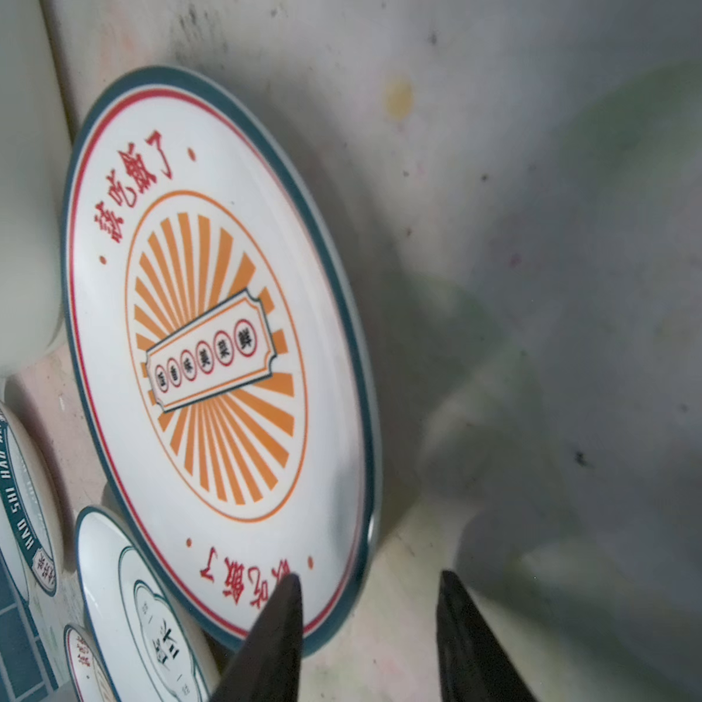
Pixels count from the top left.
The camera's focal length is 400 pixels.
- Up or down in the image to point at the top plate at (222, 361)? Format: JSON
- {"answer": "up"}
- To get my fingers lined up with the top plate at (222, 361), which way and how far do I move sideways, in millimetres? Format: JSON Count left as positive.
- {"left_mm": 46}
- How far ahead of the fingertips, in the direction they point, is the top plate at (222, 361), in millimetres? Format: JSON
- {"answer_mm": 60}
